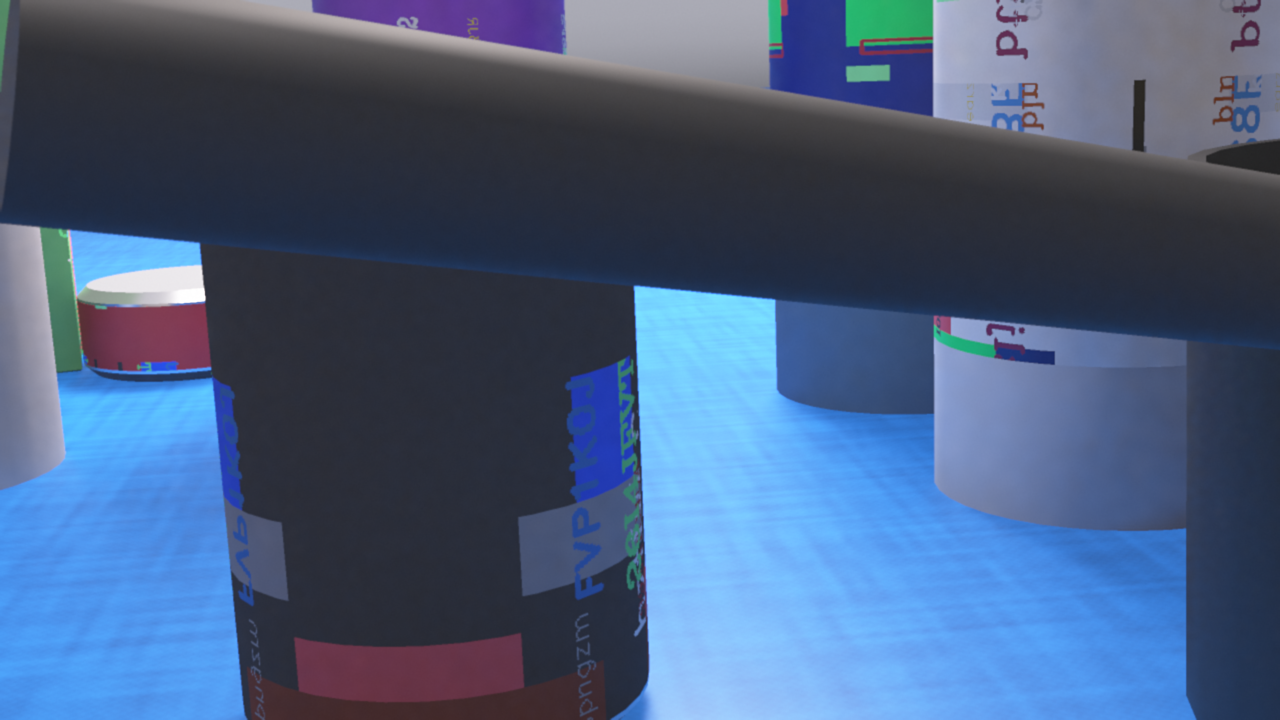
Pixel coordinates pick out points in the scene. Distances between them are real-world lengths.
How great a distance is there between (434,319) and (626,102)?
0.096 metres

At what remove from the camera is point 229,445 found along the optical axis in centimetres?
25.4

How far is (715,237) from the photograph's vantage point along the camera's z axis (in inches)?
5.86

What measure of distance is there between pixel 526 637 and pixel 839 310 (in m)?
0.266

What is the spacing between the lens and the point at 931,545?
363 mm

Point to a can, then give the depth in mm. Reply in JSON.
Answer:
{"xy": [428, 489], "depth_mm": 239}

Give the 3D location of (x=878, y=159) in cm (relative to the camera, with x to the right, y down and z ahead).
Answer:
(2.4, -2.0, 15.6)

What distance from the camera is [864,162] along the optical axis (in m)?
0.155

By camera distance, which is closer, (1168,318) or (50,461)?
(1168,318)

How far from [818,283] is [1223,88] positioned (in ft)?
0.751

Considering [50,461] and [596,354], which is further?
[50,461]

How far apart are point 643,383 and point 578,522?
304 mm

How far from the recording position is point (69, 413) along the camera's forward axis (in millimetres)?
543

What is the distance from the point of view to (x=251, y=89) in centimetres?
12.8

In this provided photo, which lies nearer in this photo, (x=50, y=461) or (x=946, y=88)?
(x=946, y=88)

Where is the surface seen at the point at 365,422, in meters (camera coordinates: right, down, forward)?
(-0.042, 0.010, 0.237)

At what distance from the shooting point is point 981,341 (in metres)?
0.379

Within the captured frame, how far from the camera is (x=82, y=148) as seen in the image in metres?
0.123
